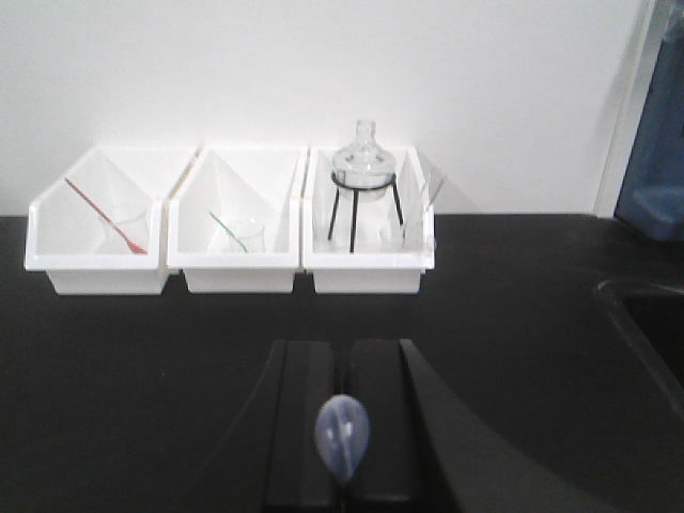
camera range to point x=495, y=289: 66.4 cm.
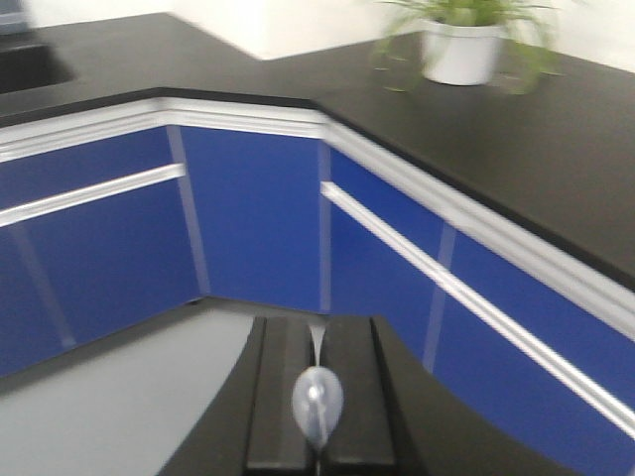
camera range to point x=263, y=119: 111.2 cm.
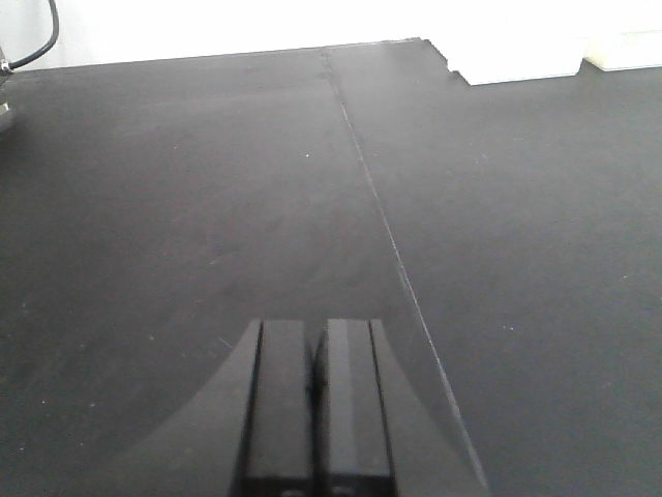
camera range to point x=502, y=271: 33.7 cm.
